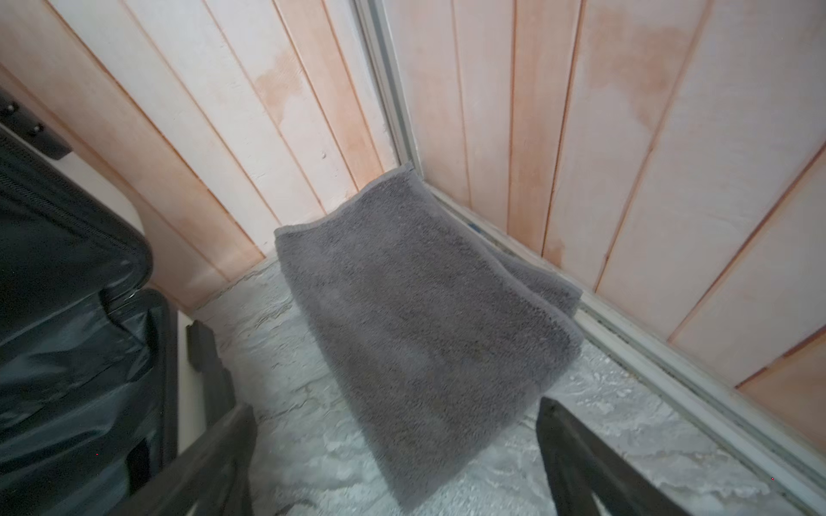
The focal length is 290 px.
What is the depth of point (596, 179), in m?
0.247
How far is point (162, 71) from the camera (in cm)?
31.4
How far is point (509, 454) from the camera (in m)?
0.217
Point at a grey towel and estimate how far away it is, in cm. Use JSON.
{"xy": [445, 346], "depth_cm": 25.2}
